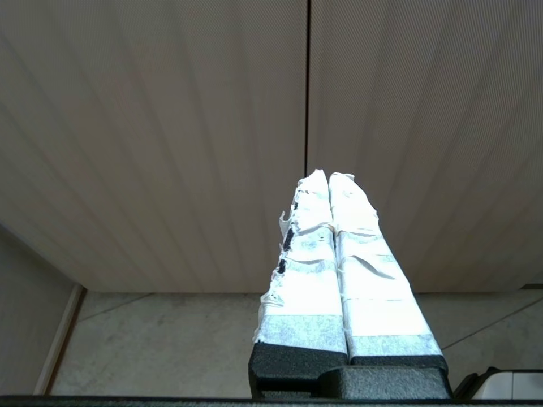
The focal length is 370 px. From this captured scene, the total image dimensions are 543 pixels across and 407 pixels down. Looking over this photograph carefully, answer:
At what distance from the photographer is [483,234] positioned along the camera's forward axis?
512 millimetres

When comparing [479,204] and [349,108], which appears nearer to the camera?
[349,108]

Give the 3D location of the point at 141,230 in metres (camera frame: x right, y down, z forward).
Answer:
(-0.183, 0.039, 0.535)

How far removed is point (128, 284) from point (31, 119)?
41.7 centimetres

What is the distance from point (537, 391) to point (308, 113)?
428mm

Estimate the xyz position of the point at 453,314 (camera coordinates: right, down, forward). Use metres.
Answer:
(0.376, 0.229, 0.727)

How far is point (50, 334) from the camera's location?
28.12 inches

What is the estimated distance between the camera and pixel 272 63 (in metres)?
0.30

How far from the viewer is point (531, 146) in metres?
0.36

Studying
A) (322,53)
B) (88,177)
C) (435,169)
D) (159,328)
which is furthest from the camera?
(159,328)

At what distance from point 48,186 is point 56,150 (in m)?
0.08

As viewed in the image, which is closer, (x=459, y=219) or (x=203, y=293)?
(x=459, y=219)

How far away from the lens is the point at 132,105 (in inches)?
13.66

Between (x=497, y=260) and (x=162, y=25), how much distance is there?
59.5 centimetres

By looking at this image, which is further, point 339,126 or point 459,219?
point 459,219

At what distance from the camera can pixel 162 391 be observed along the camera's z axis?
69.4 centimetres

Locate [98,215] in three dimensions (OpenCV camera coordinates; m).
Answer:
(-0.231, 0.017, 0.509)

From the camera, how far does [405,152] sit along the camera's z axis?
1.243ft

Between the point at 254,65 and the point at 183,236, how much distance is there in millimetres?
312

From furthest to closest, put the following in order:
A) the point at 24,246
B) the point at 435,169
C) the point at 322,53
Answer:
the point at 24,246
the point at 435,169
the point at 322,53

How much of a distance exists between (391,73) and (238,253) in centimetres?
37.3

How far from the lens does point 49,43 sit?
303 mm

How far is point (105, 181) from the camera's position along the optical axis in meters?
0.44
